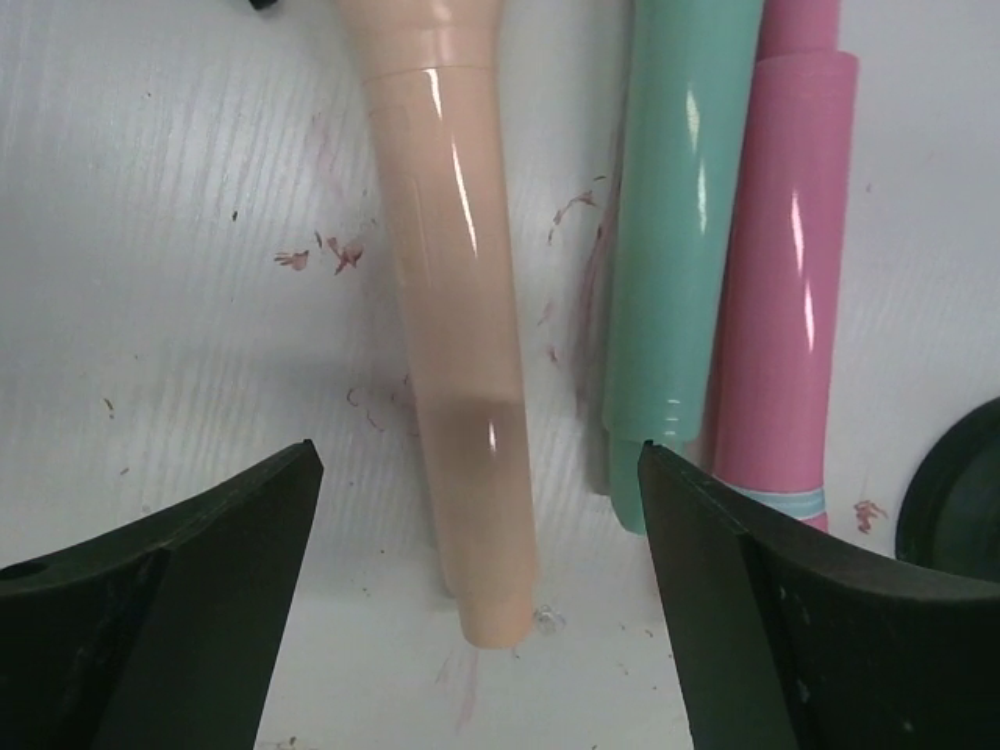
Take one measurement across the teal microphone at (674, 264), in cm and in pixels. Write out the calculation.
Physical span ≈ 3.3 cm
Opposite edges: (614, 258), (724, 269)
Apparent span = sqrt((724 - 614)^2 + (269 - 258)^2) = 111 px
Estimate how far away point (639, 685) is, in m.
0.247
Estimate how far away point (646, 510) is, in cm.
14.3
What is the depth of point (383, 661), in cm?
21.9
